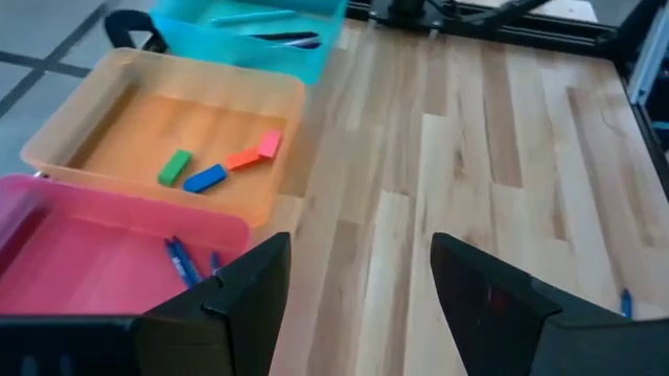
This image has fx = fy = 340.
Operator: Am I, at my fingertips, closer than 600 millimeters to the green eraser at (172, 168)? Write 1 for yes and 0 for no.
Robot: 1
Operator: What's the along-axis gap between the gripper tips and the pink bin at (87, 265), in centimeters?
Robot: 19.9 centimeters.
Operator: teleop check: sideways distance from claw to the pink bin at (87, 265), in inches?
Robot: Left 10.5 inches.
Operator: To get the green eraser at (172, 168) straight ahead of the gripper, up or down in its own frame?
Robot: Down.
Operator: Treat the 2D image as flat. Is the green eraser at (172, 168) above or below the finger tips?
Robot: Above.
